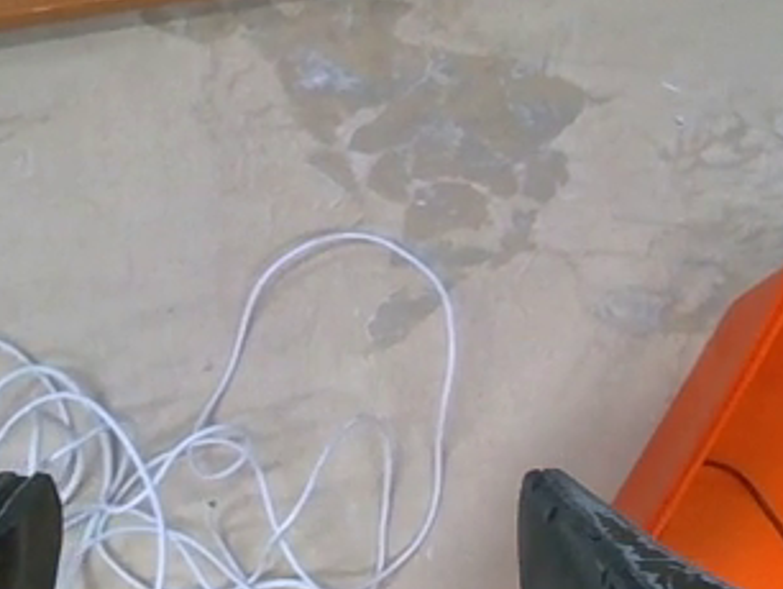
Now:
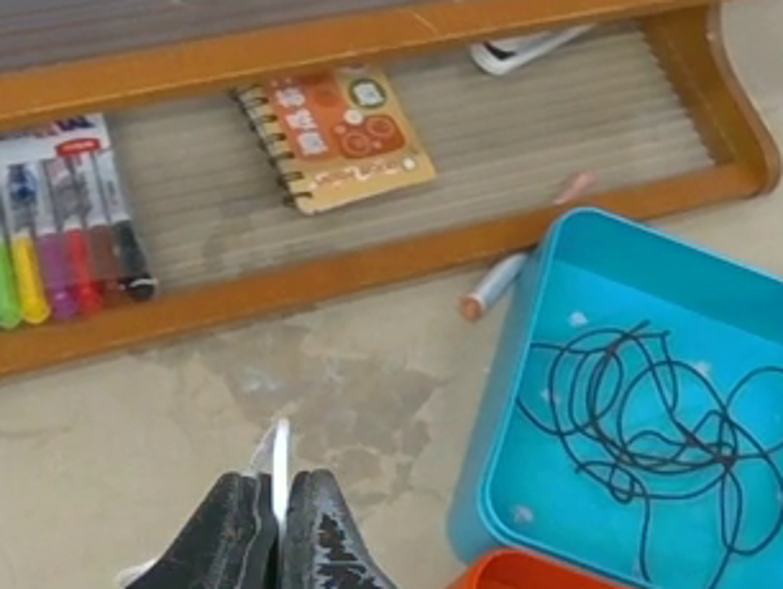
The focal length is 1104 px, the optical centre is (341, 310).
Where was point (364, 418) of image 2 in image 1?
[474, 140]
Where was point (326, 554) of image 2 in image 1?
on the gripper
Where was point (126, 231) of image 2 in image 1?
out of view
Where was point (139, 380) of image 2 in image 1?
[155, 58]
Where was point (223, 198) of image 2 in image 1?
out of view
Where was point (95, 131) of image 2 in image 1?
out of view
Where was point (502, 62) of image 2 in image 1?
out of view
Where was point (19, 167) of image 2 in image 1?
out of view
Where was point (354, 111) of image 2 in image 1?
out of view
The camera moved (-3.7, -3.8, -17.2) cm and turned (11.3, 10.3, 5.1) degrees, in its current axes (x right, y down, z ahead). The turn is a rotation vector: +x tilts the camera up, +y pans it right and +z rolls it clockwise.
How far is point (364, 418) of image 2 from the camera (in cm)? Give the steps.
In image 1: (474, 140)
Lens distortion: small
With the camera's turn undone = (474, 140) rotated by (-11.3, -10.3, -5.1) degrees = (268, 358)
Shift in x = 268 - 364 = -96 px
Pixels from centre = 268 - 341 = -73 px
Depth = (focal length * move right - pixels from centre * move ahead) / shift = (1104 * (-3.7) - (-73) * (-17.2)) / (-96) = (-4084.8 - 1255.6) / (-96) = -5340.4 / (-96) = 55.6 cm
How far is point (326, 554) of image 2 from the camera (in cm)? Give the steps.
In image 1: it moves with the camera, so can't triangulate
Depth by eye: about 10.8 cm
